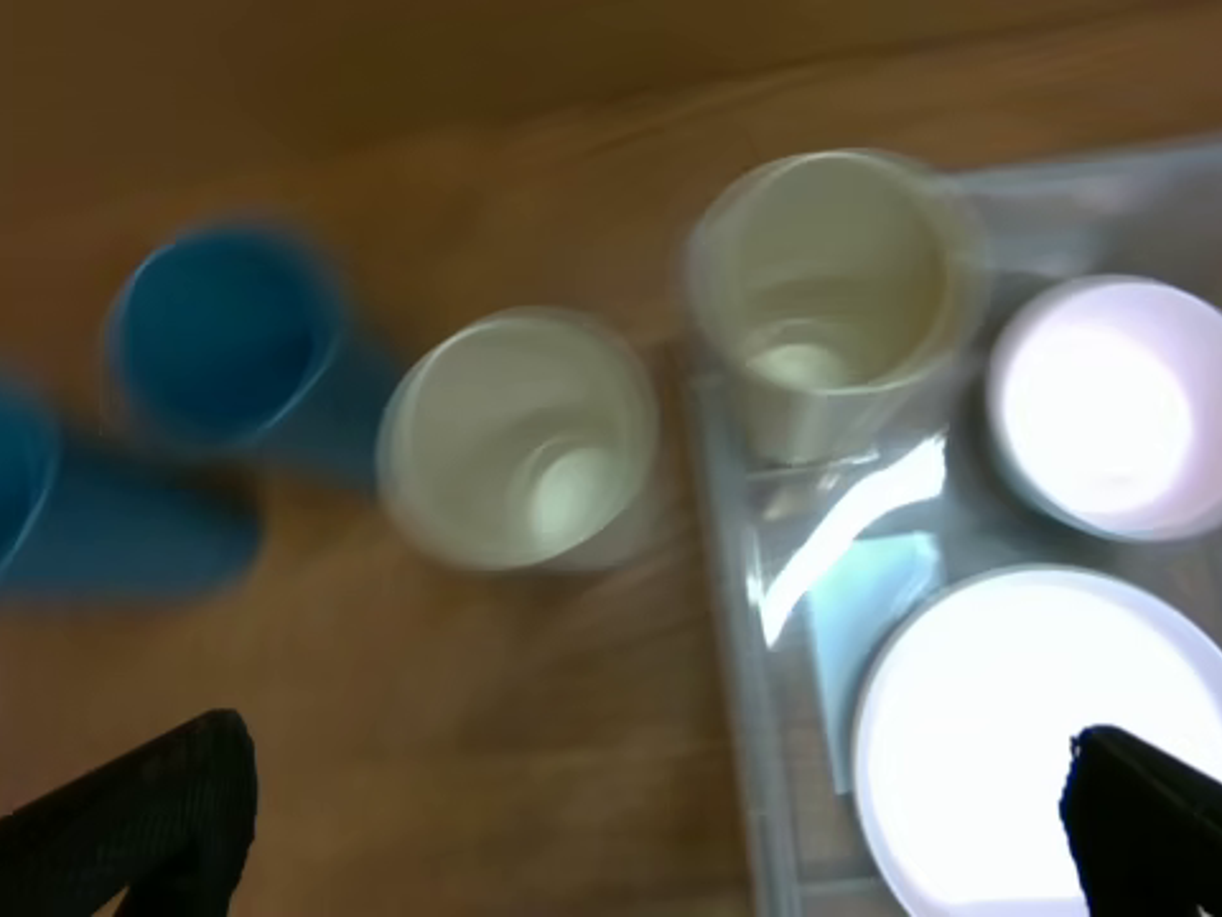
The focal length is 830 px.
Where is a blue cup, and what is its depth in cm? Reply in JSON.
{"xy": [253, 378], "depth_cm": 39.9}
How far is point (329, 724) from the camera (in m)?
0.446
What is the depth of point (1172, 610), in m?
0.384
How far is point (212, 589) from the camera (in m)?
0.455
